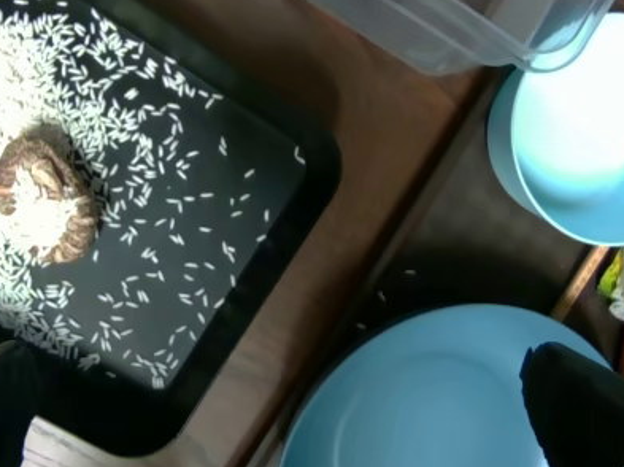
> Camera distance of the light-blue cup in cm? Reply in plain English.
Looks like 30.8 centimetres.
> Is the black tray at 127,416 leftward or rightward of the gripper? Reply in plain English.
Left for the black tray at 127,416.
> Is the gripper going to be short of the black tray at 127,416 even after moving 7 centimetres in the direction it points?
yes
